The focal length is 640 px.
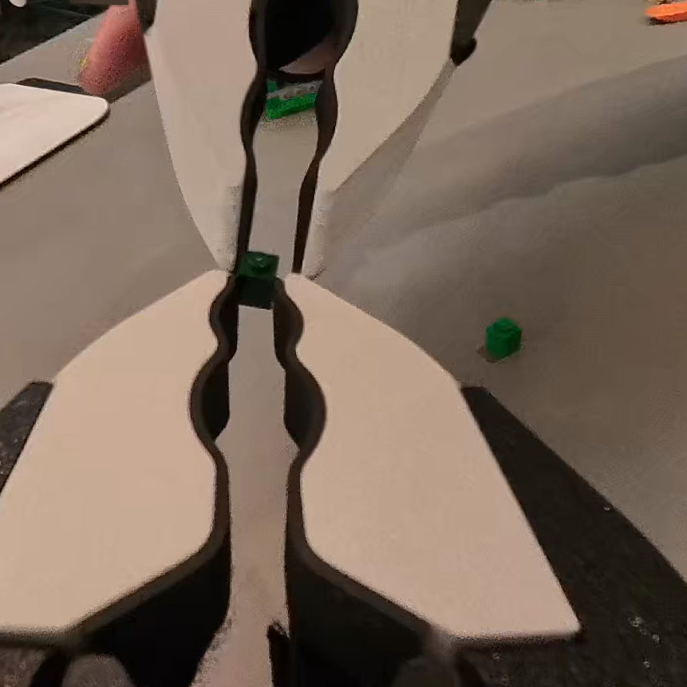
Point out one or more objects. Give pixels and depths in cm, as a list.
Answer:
- single light green brick (503, 339): 22.1 cm
- small dark green brick (255, 279): 13.5 cm

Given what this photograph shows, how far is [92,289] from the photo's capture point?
282 mm

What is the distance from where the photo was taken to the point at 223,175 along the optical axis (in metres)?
0.132

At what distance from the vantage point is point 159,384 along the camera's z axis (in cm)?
9.3

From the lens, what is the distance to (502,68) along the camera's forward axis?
15.31 inches

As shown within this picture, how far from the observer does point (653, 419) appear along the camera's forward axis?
0.674ft
